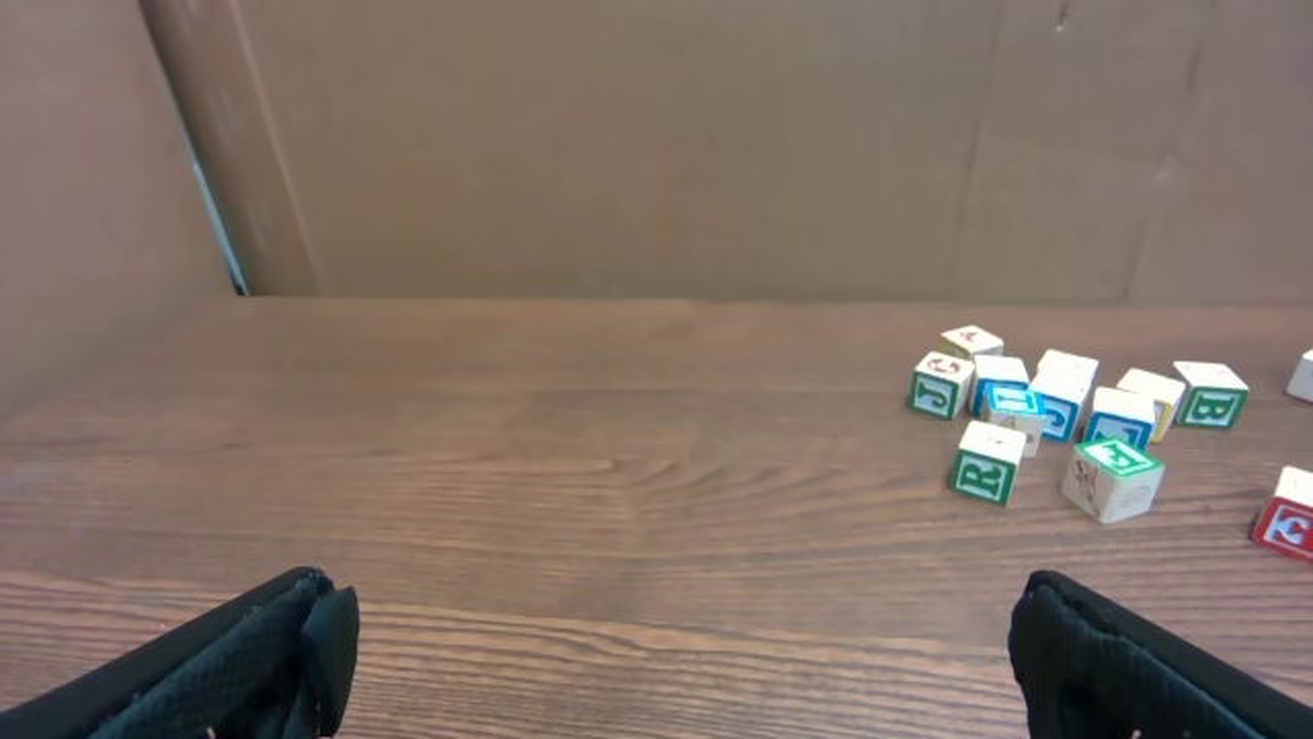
Question: How wide does the hand have to open to take the small pale wooden picture cube near (940,378) (m)? Number only.
Answer: 0.033

Question: How much distance lies between the blue-faced cube near (1014,407) and the small pale wooden picture cube near (940,378), point to point (m)? Number only.
Answer: 0.051

Question: Depth estimate for the blue-faced cube near (1014,407), please. (in m) Number only.
Answer: 0.383

